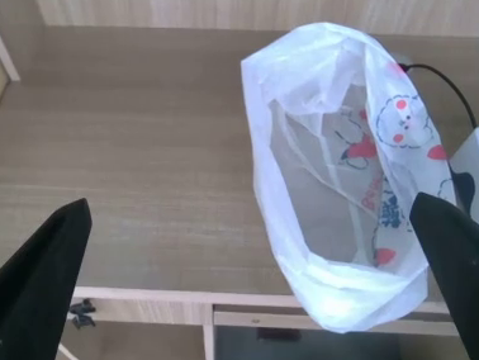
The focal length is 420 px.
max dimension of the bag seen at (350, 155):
0.337m.
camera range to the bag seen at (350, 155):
0.545m.
